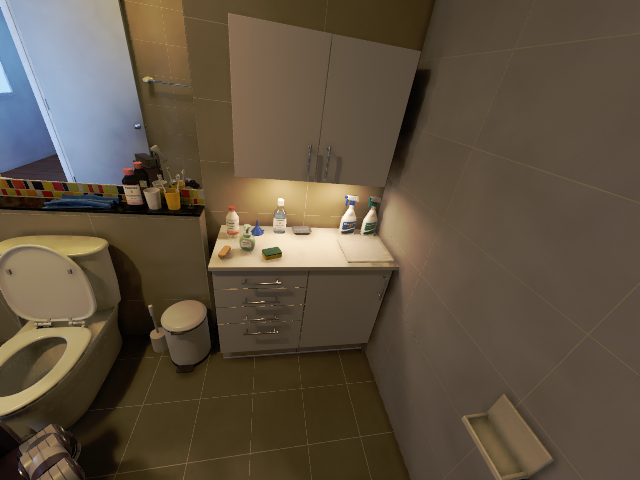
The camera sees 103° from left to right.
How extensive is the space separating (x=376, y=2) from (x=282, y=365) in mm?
2082

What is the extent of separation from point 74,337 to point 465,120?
2053 mm

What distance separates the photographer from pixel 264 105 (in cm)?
111.2

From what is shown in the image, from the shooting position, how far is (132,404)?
142.8 centimetres

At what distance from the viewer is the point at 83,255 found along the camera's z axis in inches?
48.93

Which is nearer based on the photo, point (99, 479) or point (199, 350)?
point (99, 479)

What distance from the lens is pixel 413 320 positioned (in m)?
1.308

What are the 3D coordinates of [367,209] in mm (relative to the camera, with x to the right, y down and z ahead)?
(320, -205, 1715)

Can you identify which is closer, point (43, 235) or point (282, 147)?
point (282, 147)

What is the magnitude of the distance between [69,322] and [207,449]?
971 mm

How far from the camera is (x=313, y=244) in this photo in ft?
5.024

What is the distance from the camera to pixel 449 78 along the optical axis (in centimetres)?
108.5

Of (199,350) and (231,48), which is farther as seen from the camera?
(199,350)

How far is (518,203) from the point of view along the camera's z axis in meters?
0.778

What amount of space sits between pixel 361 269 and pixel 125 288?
145.2 cm

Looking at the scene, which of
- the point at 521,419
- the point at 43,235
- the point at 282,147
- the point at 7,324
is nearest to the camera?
the point at 521,419

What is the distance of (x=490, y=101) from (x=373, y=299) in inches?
44.35

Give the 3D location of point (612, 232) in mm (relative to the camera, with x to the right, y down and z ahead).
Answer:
(650, -17, 566)

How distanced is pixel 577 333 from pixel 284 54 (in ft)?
4.308

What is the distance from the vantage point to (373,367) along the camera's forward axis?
1.766 metres

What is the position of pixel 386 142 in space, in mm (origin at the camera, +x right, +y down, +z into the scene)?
(336, -493, 1289)

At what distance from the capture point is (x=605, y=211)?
0.579m

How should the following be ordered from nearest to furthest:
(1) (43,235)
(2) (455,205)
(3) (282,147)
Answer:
1. (2) (455,205)
2. (3) (282,147)
3. (1) (43,235)
